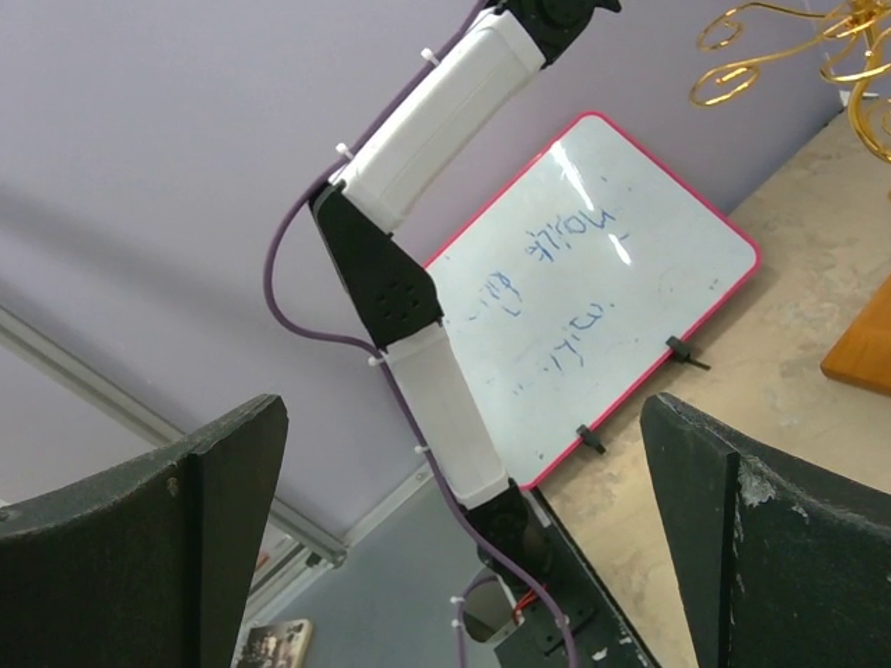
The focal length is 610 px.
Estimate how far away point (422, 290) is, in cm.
47.7
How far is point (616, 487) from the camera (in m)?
0.685
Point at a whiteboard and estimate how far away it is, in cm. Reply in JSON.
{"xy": [595, 263], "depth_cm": 75.3}
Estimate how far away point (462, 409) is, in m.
0.537
